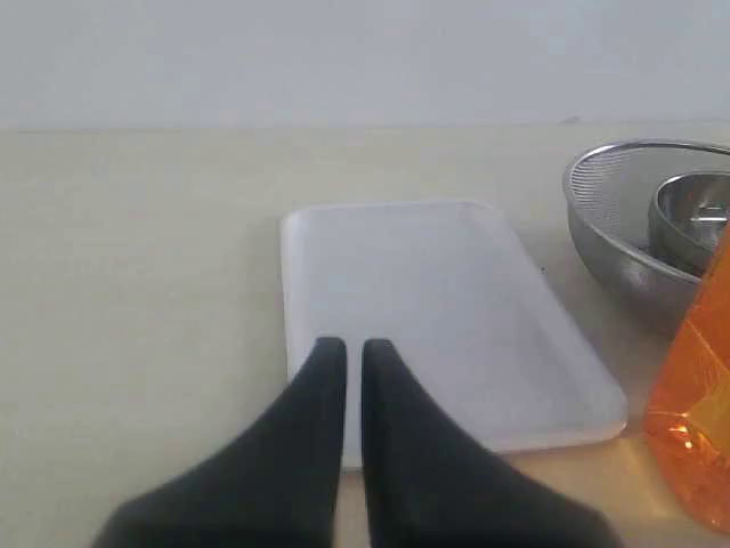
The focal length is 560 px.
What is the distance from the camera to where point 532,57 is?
2.103ft

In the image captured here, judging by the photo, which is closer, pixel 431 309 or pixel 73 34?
pixel 431 309

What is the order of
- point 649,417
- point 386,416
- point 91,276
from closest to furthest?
point 386,416 → point 649,417 → point 91,276

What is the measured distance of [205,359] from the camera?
14.02 inches

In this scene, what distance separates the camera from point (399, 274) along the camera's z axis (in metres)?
0.427

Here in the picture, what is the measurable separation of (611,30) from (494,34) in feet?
0.434

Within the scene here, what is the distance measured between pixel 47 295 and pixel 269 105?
0.334 meters

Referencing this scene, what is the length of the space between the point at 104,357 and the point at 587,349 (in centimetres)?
30.5

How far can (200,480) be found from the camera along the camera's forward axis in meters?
0.063

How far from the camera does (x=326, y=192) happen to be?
0.538 meters

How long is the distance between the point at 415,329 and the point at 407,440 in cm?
30.6

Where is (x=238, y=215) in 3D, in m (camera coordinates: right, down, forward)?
(-0.110, -0.030, 0.500)

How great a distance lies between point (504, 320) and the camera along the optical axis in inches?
15.22

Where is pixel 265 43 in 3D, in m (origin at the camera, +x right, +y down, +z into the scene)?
(-0.104, -0.219, 0.605)

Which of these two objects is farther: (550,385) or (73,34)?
(73,34)

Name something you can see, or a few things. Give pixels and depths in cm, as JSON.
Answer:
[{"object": "strainer", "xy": [616, 223], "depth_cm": 44.5}]

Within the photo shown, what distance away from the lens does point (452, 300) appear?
1.323 feet

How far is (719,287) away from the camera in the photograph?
256 mm
